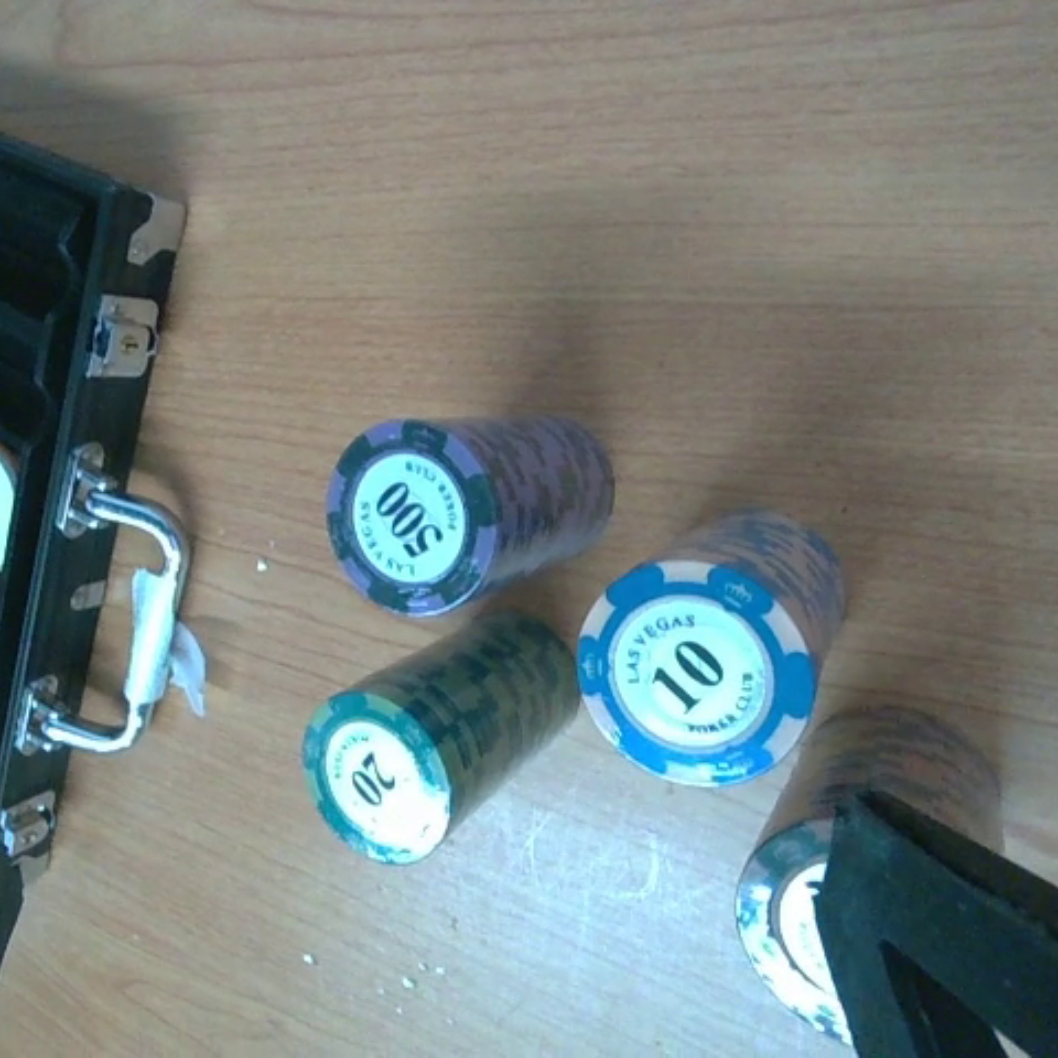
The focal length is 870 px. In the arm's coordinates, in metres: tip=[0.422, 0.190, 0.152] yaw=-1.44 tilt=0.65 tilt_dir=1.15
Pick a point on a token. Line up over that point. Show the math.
Token: pixel (452, 508)
Going straight down, the gripper lands at: (628, 676)
Gap right in the picture ≈ -0.036 m
Gap up in the picture ≈ 0.029 m
Picture right, in the arm's axes = (cos(yaw), sin(yaw)) = (cos(-1.44), sin(-1.44)) = (0.130, -0.991)
Picture up, in the arm's axes = (-sin(yaw), cos(yaw)) = (0.991, 0.130)
Move = gap right × picture right + gap up × picture up = -0.036 × (0.130, -0.991) + 0.029 × (0.991, 0.130) = (0.024, 0.039) m
Target = tip + move = (0.422, 0.190) + (0.024, 0.039) = (0.446, 0.229) m
Length of the move = √(0.024² + 0.039²) = 0.046 m
Already lined up (within 0.02 m)? 0.046 ≥ 0.02, so no
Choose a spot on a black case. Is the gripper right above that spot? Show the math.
Black case: pixel (31, 263)
Going straight down, the gripper lands at: (628, 676)
Gap right in the picture ≈ -0.245 m
Gap up in the picture ≈ 0.102 m
Picture right, in the arm's axes = (cos(yaw), sin(yaw)) = (cos(-1.44), sin(-1.44)) = (0.130, -0.991)
Picture up, in the arm's axes = (-sin(yaw), cos(yaw)) = (0.991, 0.130)
Move = gap right × picture right + gap up × picture up = -0.245 × (0.130, -0.991) + 0.102 × (0.991, 0.130) = (0.069, 0.256) m
Target = tip + move = (0.422, 0.190) + (0.069, 0.256) = (0.491, 0.446) m
Length of the move = √(0.069² + 0.256²) = 0.265 m
Lined up (within 0.02 m)? 0.265 ≥ 0.02, so no
